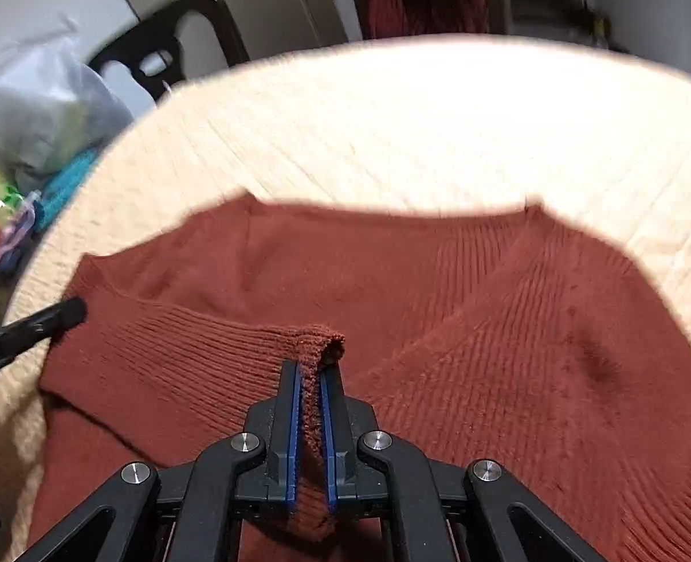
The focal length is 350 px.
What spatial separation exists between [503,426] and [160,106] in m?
0.626

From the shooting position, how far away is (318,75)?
1.153 feet

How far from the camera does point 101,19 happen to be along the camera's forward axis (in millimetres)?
637

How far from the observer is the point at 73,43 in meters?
0.440

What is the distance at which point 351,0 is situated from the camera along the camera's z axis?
2.318 feet

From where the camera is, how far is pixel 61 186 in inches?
18.44

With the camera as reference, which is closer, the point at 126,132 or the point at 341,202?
the point at 341,202

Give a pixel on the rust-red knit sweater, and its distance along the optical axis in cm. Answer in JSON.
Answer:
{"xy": [510, 335], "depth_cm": 13.5}

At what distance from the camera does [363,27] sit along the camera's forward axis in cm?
74.8

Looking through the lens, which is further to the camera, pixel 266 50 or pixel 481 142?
pixel 266 50

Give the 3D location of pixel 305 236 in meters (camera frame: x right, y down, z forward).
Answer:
(-0.023, -0.026, 0.201)

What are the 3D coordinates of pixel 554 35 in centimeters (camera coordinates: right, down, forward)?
(165.0, -182.4, 183.6)

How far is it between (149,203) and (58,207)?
1.023 ft

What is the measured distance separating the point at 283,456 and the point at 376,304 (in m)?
0.100

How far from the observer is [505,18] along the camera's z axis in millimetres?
586

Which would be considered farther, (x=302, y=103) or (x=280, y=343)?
(x=302, y=103)

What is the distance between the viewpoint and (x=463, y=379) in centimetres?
13.1

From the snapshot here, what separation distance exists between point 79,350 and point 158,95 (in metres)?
0.664
